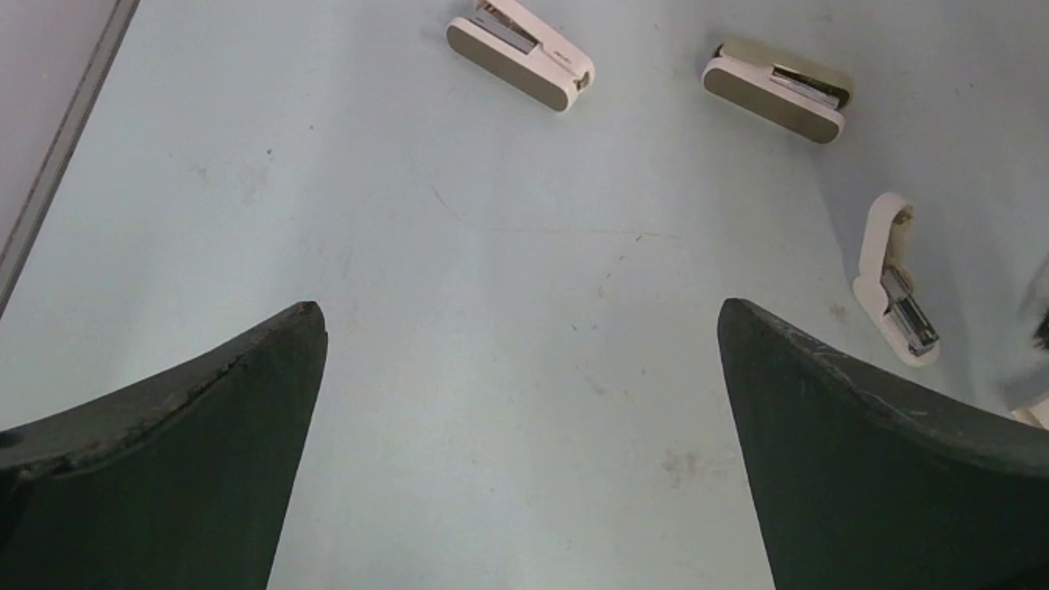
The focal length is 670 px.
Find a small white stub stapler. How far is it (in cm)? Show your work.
Location: (501, 36)
Opposite edges: (502, 78), (543, 23)
Size in pixels = √((543 - 502)² + (78 - 23)²) = 69 px
Physical size ≈ 4.8 cm
Depth = focal length × physical size / size in pixels = 670 × 4.8 / 69 = 46.6 cm
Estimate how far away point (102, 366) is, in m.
0.370
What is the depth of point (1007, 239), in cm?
47.1
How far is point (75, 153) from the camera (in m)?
0.426
